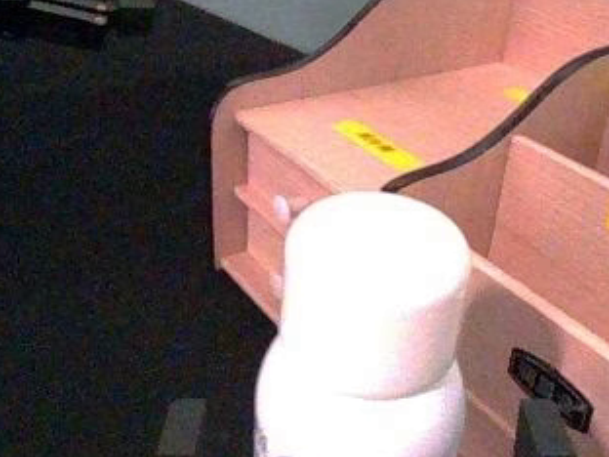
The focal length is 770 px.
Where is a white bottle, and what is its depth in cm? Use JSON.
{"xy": [360, 403], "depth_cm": 14.2}
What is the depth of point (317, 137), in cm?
32.9
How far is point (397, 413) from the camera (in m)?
0.14
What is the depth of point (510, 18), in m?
0.42
